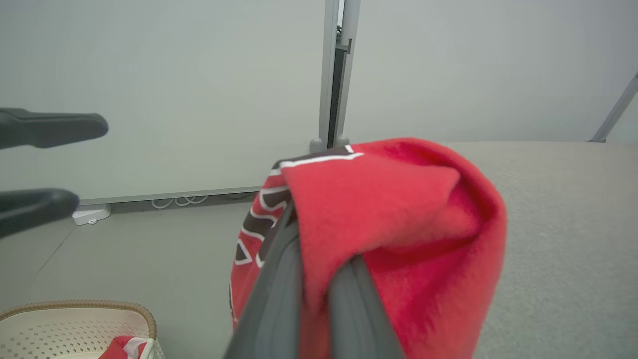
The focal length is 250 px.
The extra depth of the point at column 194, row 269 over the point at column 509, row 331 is 437 mm.
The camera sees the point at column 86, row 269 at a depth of 591 mm.
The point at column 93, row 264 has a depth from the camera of 608 mm.
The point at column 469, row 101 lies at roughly 750 mm from the camera.
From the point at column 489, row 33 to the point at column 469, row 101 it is 192 mm.
